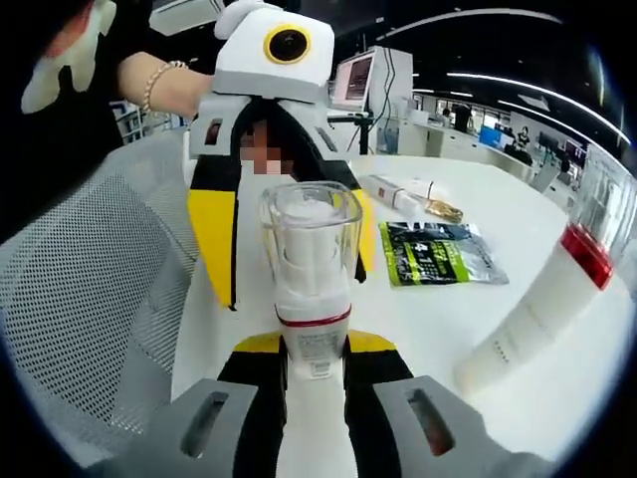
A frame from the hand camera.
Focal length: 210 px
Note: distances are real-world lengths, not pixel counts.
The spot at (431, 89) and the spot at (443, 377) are 606.9 centimetres apart.
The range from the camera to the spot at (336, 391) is 11.3 centimetres.
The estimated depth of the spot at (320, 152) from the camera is 11.8 centimetres.
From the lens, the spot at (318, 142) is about 12.0 centimetres away.
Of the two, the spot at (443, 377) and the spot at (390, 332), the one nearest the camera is the spot at (443, 377).
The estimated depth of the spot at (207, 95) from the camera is 10.0 centimetres.
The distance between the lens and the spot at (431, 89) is 372.3 centimetres.
